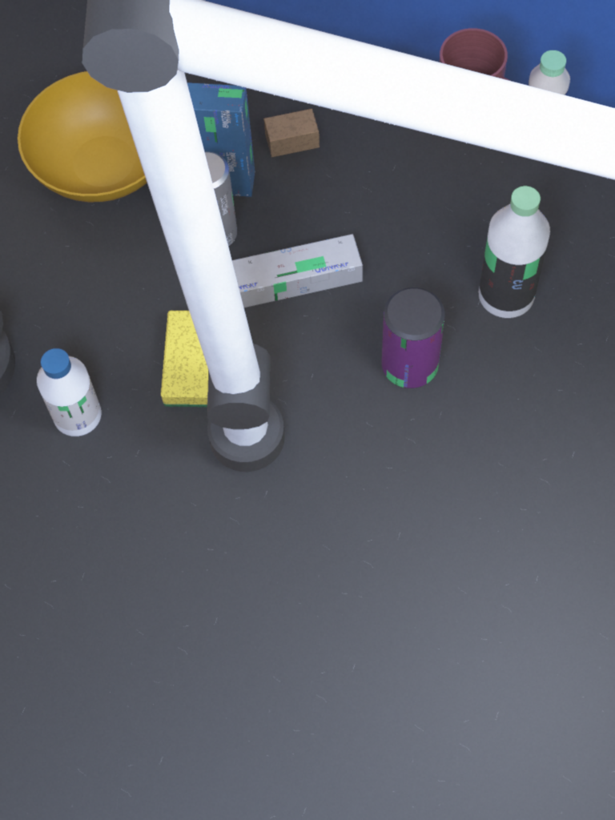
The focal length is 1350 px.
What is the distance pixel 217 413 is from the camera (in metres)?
1.390

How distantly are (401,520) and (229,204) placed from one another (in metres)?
0.419

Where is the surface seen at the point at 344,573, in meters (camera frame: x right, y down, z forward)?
(0.040, 0.177, 1.456)

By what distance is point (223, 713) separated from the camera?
54.83 inches

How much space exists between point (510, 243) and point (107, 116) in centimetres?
57.3

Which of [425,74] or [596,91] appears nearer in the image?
[425,74]

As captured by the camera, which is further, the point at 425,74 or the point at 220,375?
the point at 220,375

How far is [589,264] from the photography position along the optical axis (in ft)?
5.305

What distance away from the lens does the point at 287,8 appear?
1.965m

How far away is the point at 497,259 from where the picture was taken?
1490 millimetres

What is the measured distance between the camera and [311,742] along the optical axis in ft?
4.519

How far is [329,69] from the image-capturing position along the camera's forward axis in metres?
0.924

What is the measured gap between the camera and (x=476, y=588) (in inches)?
56.84

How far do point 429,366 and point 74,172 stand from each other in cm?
52.8

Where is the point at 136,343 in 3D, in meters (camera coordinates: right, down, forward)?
(-0.201, -0.078, 1.587)

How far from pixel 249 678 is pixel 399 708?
0.520ft

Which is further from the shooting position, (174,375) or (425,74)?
(174,375)

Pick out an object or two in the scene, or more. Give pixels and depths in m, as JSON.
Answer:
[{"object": "bottle", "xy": [514, 255], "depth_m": 1.469}, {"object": "bowl", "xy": [80, 141], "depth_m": 1.712}]
